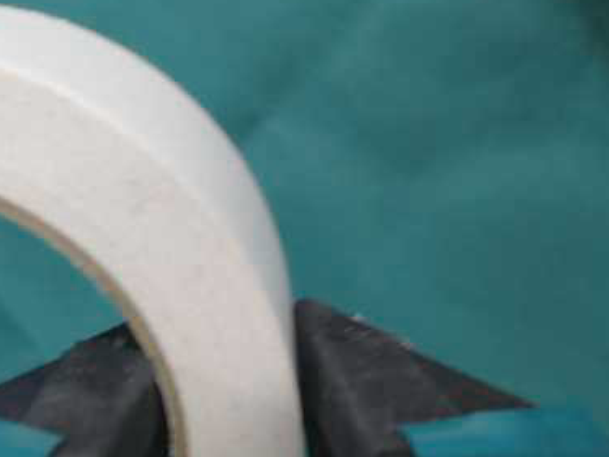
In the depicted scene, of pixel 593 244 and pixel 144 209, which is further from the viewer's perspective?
pixel 593 244

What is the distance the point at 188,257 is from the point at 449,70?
246 mm

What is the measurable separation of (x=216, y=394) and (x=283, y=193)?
238 mm

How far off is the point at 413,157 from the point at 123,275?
0.788 ft

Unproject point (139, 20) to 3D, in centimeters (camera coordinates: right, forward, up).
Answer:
(-6.0, 37.7, 7.5)

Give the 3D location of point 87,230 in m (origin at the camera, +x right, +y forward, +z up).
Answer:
(-0.024, 0.112, 0.000)

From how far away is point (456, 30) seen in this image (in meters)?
0.349

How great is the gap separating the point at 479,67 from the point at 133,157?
0.820ft

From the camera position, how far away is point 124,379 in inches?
4.25

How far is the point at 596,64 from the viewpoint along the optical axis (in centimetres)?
32.7

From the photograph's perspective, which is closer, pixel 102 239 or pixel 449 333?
pixel 102 239

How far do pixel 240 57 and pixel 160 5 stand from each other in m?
0.037

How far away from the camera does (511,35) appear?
34.2cm

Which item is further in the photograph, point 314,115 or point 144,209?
point 314,115

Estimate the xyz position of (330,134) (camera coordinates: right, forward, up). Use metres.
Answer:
(0.009, 0.355, 0.032)

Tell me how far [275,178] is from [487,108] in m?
0.073

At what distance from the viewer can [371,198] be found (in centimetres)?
34.8

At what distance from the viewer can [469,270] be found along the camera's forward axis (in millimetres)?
338

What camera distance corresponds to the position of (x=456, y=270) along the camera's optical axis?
0.339 metres

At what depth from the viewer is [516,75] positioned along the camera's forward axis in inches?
13.35

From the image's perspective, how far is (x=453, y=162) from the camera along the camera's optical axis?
1.124 ft
